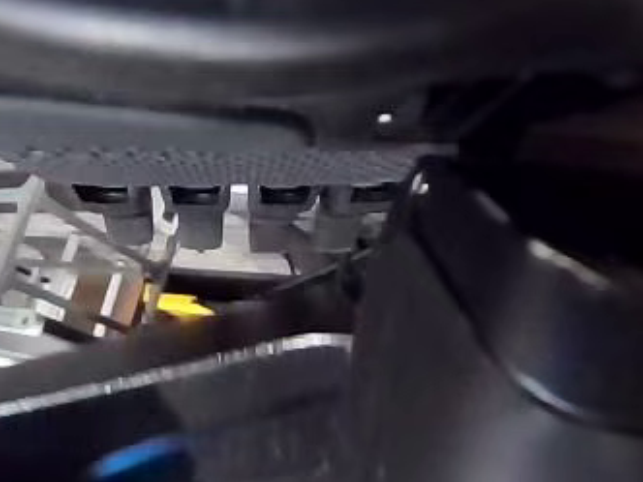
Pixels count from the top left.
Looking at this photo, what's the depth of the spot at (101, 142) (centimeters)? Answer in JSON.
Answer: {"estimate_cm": 6.6}
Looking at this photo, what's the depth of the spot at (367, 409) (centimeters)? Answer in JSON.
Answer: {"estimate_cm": 6.5}
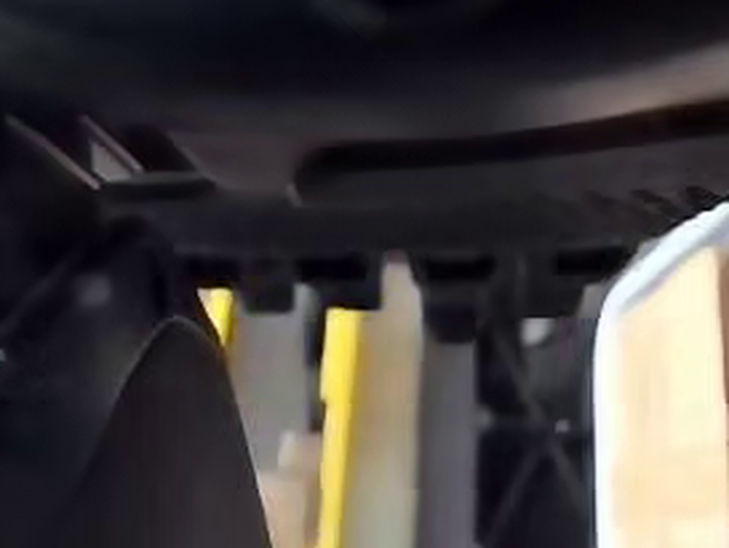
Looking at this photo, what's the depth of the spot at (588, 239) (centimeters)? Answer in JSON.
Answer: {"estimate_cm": 8.3}
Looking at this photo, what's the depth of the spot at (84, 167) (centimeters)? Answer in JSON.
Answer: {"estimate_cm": 6.4}
